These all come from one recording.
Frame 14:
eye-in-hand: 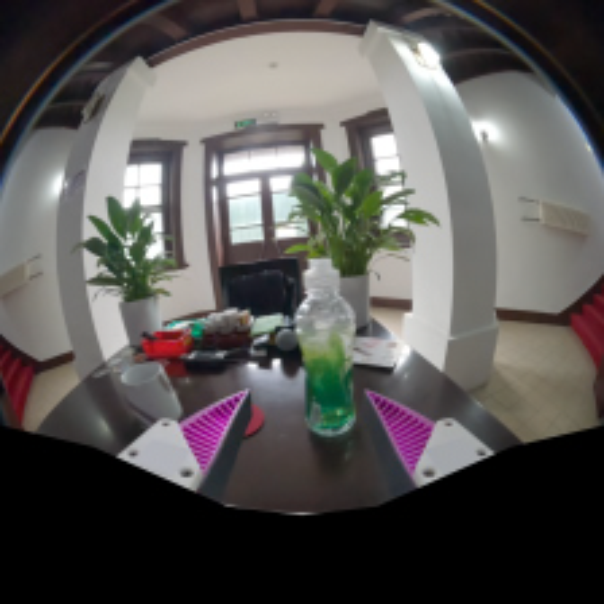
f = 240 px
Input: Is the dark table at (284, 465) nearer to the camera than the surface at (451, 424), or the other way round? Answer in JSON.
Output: {"value": "surface at (451, 424)"}
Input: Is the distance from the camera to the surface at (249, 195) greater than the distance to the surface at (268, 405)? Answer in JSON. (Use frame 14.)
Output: {"value": true}
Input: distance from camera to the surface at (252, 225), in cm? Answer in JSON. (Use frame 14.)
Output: {"value_cm": 344.5}
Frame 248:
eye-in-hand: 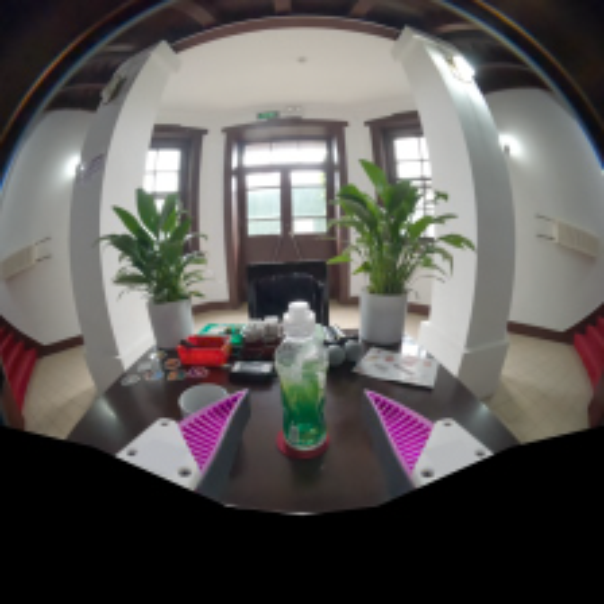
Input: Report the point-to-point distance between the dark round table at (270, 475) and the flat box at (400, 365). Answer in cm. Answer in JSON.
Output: {"value_cm": 42.8}
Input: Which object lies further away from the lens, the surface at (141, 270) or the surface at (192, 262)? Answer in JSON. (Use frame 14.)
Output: {"value": "surface at (192, 262)"}
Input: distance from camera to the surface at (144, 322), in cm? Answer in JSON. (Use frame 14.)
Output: {"value_cm": 62.2}
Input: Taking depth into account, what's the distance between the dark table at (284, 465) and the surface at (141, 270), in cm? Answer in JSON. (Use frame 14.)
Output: {"value_cm": 67.1}
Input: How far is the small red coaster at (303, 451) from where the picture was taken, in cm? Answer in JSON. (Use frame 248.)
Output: {"value_cm": 29.5}
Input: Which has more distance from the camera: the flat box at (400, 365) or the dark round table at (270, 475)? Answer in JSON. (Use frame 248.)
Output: {"value": "flat box"}
